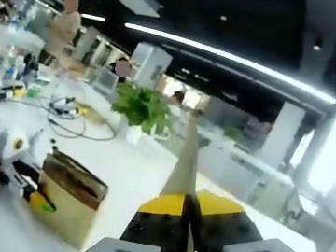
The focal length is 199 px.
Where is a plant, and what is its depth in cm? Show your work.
Location: (139, 106)
Edge pixels: (114, 97), (169, 119)
Size in pixels = sqrt((169 - 114)**2 + (119 - 97)**2) = 59 px
Physical size ~ 32.3 cm
Depth = focal length * physical size / size in pixels = 199 * 32.3 / 59 = 108.9 cm
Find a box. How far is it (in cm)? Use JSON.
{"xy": [74, 199], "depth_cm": 25.7}
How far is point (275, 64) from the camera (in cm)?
390.8
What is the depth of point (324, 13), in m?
1.887
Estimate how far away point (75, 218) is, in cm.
25.9
